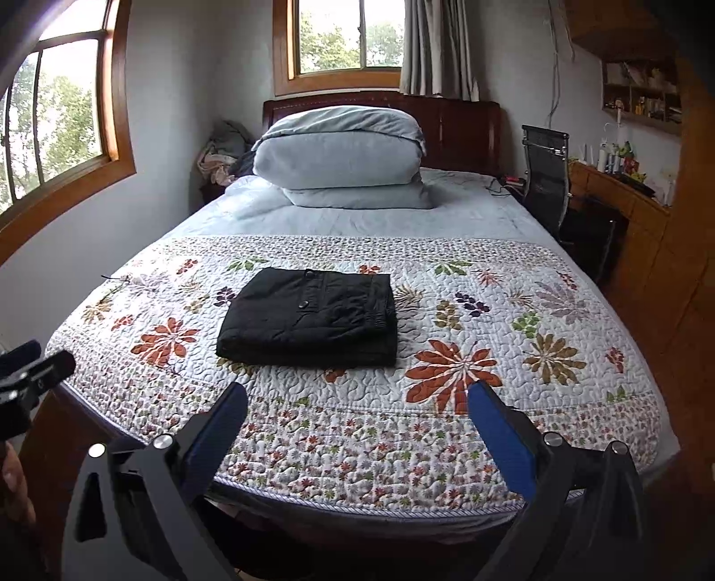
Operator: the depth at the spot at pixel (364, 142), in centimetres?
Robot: approximately 99.2 centimetres
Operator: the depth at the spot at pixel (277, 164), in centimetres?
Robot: approximately 100.6 centimetres
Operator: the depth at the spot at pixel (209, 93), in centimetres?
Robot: approximately 159.9 centimetres
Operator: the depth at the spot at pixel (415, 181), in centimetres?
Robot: approximately 108.3 centimetres
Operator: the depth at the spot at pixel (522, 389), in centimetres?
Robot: approximately 39.1 centimetres
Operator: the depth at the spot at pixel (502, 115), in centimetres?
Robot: approximately 156.1 centimetres
